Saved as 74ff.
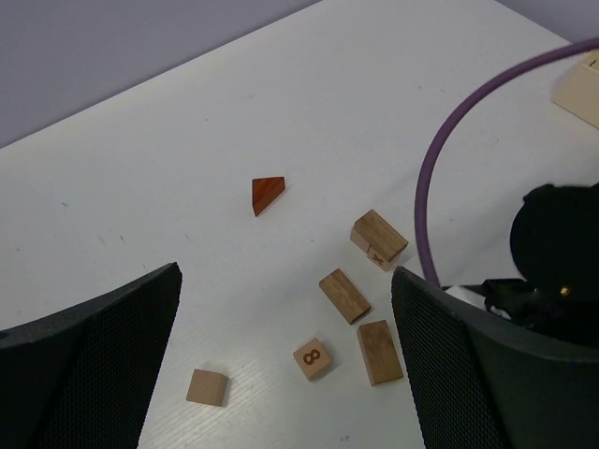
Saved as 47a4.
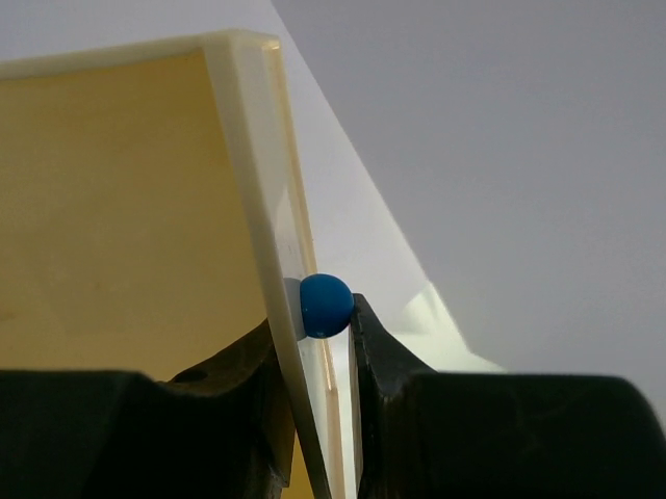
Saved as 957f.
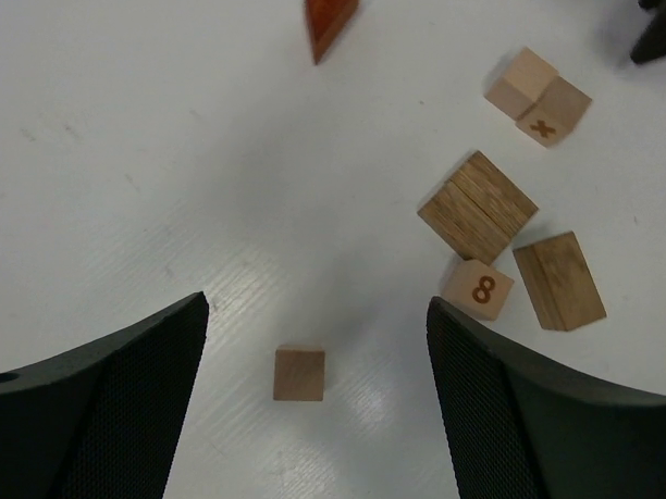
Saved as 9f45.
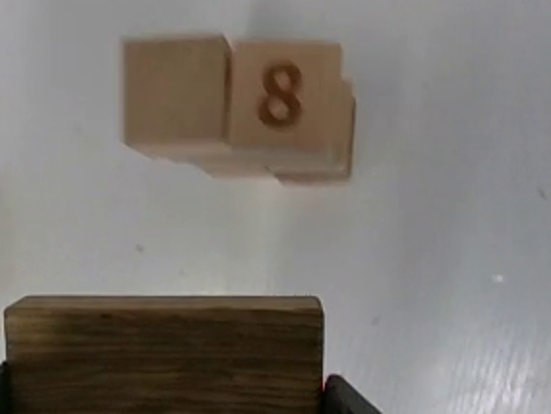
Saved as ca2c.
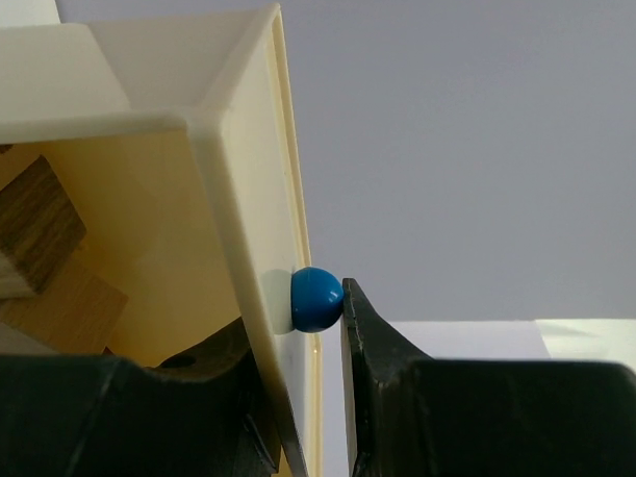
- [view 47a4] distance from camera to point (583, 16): 34.5 cm.
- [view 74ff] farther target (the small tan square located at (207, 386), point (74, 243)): Point (74, 243).
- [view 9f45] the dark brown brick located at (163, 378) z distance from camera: 13.6 cm.
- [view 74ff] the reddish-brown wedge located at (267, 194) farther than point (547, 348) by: 41.0 cm.
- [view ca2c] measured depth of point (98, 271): 18.2 cm.
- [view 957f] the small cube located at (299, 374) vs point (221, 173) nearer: The small cube located at (299, 374).
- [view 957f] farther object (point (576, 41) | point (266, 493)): Point (576, 41).
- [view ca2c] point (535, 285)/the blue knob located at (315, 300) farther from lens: Point (535, 285).
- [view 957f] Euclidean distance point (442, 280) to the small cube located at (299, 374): 11.7 cm.
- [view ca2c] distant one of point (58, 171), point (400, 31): Point (400, 31).
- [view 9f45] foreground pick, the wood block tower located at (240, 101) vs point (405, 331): The wood block tower located at (240, 101).
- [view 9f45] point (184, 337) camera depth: 13.6 cm.
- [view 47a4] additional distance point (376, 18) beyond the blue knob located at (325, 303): 34.0 cm.
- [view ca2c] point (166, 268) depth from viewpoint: 17.8 cm.
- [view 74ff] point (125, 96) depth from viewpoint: 61.0 cm.
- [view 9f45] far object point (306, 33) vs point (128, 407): Point (306, 33).
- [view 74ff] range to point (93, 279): 45.5 cm.
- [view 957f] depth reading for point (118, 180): 28.9 cm.
